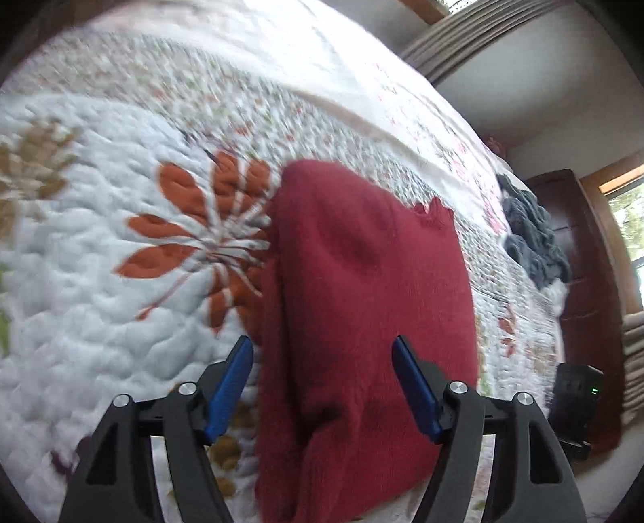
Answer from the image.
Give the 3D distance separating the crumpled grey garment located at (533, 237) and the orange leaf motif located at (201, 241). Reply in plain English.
111.5 cm or so.

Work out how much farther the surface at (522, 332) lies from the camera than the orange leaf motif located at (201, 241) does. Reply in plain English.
It's 35.7 cm deeper.

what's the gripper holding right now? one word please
nothing

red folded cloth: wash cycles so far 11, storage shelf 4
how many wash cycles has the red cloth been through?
11 wash cycles

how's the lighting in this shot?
it's soft indoor light, with some daylight coming in from a window.

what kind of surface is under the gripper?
it's a bed with a quilted, floral-patterned cover.

